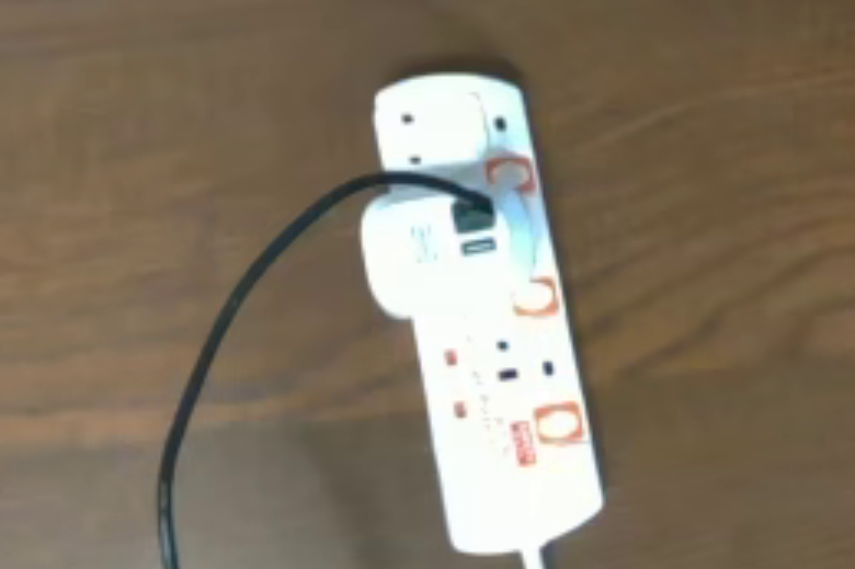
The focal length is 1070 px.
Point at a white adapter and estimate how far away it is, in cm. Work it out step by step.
Position in the image: (462, 264)
Edges: (424, 76), (519, 550)
Span in pixels = √((519 - 424)² + (550 - 76)²) = 483 px
Actual span ≈ 20.7 cm
Depth = focal length · actual span / span in pixels = 1070 · 20.7 / 483 = 45.9 cm
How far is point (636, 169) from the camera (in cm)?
48.9
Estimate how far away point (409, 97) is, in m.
0.473
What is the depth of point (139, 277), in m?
0.502
